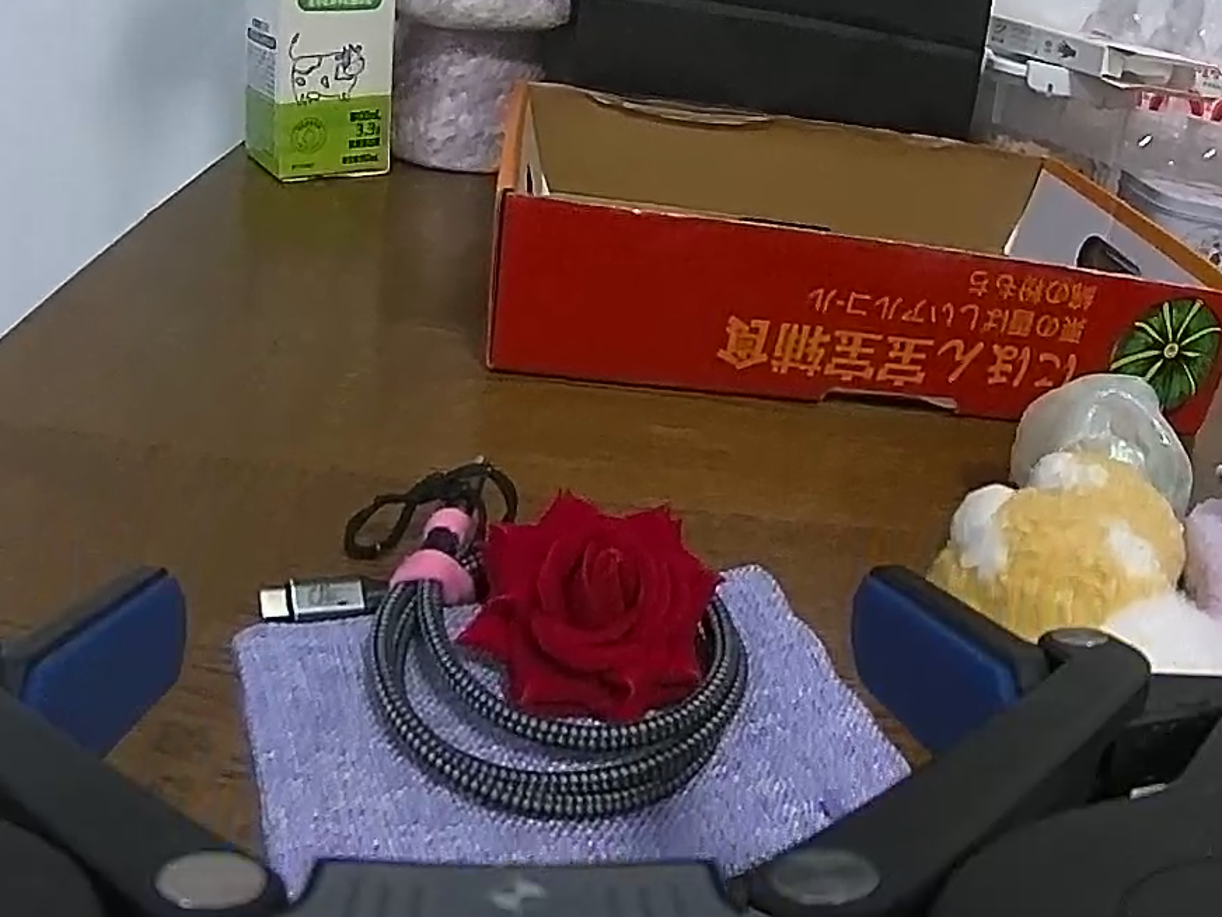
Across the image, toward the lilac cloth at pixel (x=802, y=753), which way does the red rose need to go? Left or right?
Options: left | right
right
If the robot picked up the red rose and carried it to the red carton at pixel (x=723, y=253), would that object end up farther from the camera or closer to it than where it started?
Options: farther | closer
farther
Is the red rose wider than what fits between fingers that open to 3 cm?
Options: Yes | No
Yes
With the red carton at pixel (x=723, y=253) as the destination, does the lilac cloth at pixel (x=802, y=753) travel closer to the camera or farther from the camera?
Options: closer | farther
farther
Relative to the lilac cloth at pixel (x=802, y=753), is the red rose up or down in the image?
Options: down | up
up
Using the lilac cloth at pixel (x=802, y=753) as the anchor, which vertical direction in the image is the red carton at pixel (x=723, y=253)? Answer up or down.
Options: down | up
up
